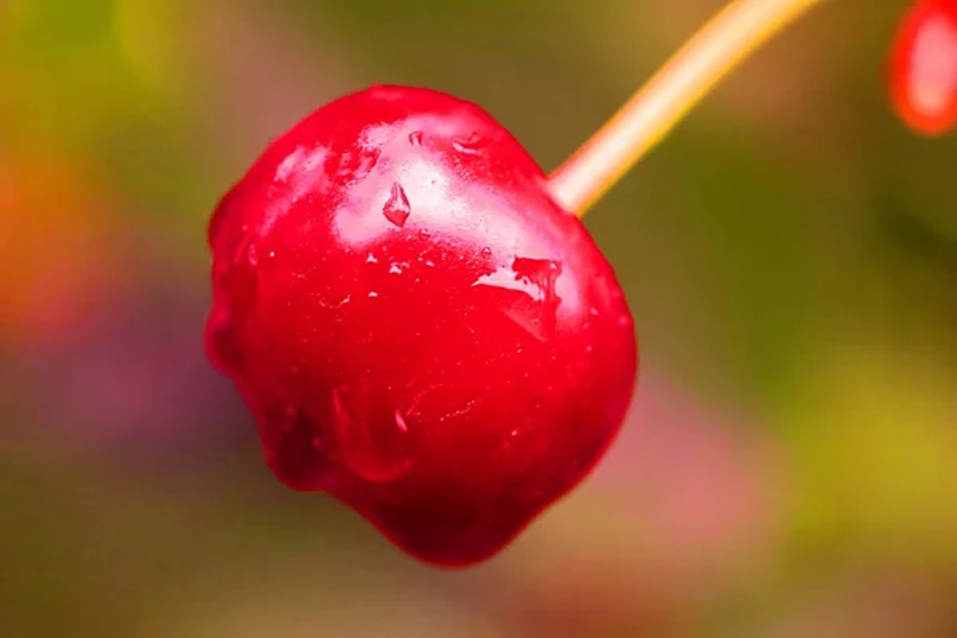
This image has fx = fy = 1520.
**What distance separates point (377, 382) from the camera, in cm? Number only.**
4.3

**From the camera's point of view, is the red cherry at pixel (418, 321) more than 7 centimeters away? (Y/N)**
N

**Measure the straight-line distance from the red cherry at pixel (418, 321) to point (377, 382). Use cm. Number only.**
0.2

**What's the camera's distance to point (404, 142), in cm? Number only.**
4.3

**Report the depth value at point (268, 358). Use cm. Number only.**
4.3

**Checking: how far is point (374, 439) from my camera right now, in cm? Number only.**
4.3

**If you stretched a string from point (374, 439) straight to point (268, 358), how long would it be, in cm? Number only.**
0.4

